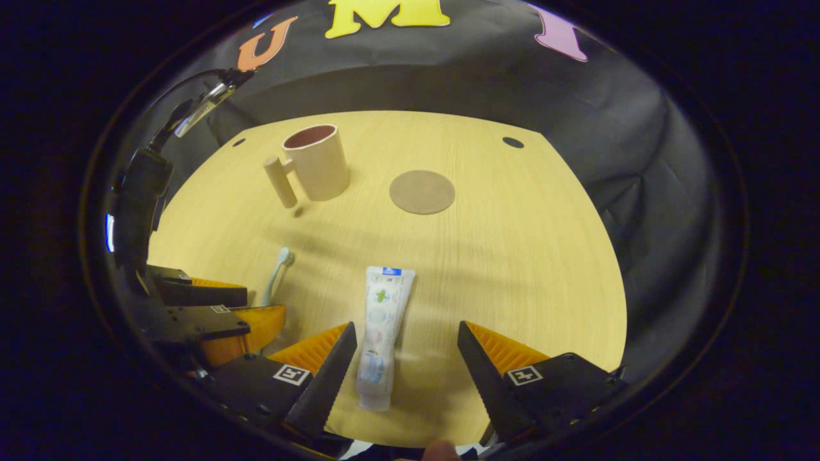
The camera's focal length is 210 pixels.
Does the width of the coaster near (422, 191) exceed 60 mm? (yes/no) yes
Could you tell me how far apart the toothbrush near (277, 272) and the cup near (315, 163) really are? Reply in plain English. The distance from the toothbrush near (277, 272) to the cup near (315, 163) is 159 mm.
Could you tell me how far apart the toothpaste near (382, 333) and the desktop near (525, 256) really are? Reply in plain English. The real-world distance between the toothpaste near (382, 333) and the desktop near (525, 256) is approximately 194 mm.
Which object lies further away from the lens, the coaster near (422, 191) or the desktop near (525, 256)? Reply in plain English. In this photo, of the coaster near (422, 191) and the desktop near (525, 256), the more distant one is the coaster.
